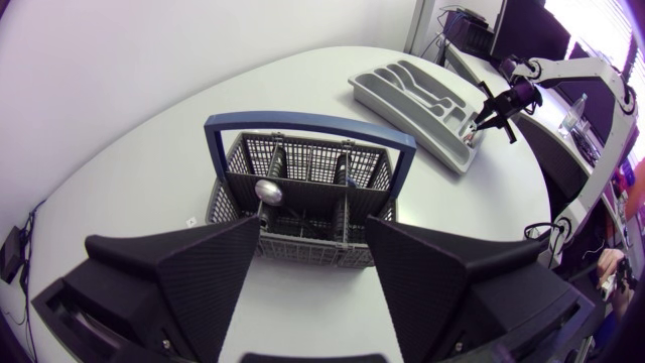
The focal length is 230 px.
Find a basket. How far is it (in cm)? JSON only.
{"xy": [337, 177], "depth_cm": 32.7}
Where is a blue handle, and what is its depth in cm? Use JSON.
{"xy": [300, 121], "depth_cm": 19.5}
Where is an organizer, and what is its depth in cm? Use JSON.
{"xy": [397, 90], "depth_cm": 53.5}
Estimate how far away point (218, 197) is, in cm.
26.9
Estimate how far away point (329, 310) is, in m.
0.28
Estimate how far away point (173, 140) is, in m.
0.47
